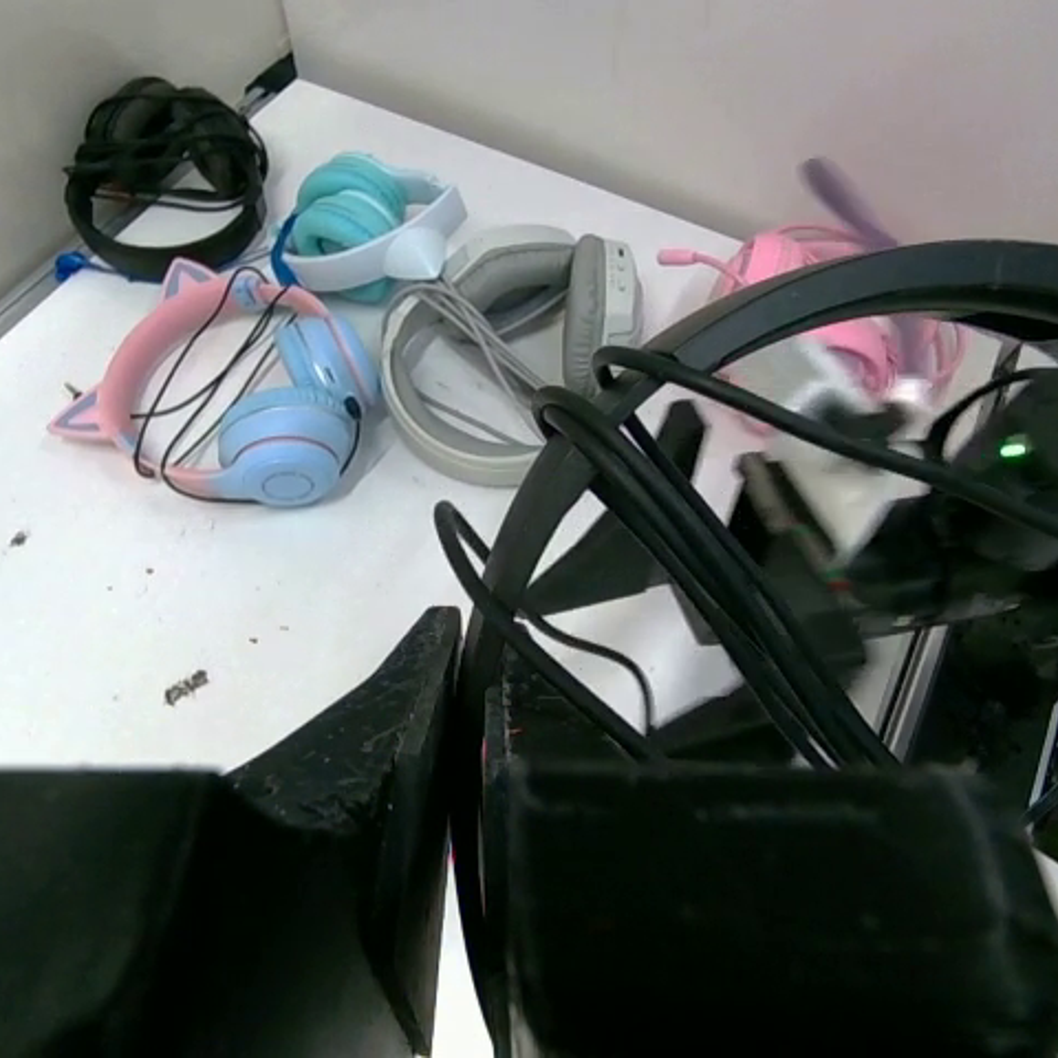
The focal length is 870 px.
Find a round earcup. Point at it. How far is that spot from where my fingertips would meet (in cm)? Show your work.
Where the fingertips would meet: pixel (473, 633), depth ≈ 14.9 cm
Round earcup: pixel (285, 441), depth ≈ 54.3 cm
Forward = object depth - fingertip depth = 54.3 - 14.9 = 39.4 cm
Right of the fingertips ≈ -13.4 cm
Down from the fingertips ≈ -7.6 cm
Straight-line distance = √(forward² + right² + down²) = √(39.4² + (-13.4)² + (-7.6)²) = 42.3 cm
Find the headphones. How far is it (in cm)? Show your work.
Pixel: (148, 126)
Edge pixels: (81, 146), (263, 225)
Size in pixels = √((263 - 81)² + (225 - 146)²) = 198 px
Actual size ≈ 16.0 cm
Distance from the camera = focal length × actual size / size in pixels = 870 × 16.0 / 198 = 70.3 cm
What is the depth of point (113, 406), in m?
0.611
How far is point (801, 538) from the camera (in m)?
0.310
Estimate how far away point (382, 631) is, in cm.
55.6
